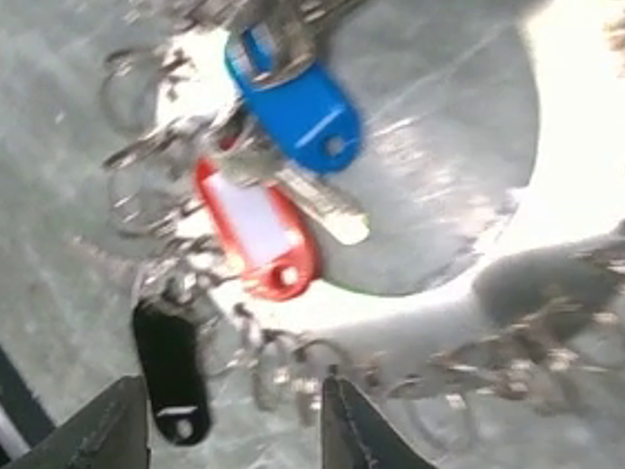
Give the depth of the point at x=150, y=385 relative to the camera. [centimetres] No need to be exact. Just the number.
27
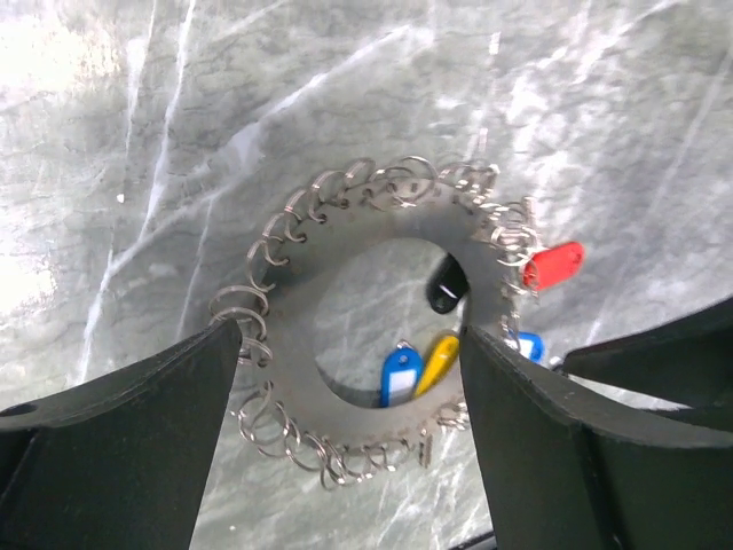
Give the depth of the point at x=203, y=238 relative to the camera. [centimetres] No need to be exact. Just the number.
17
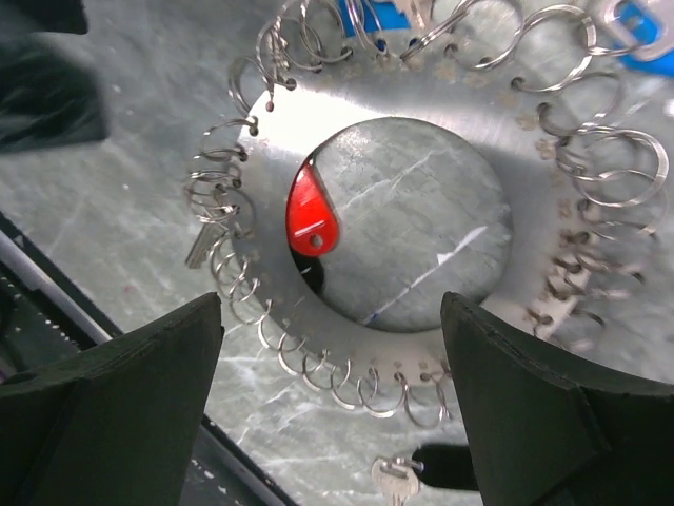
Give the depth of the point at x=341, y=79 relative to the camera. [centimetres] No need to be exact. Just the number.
15
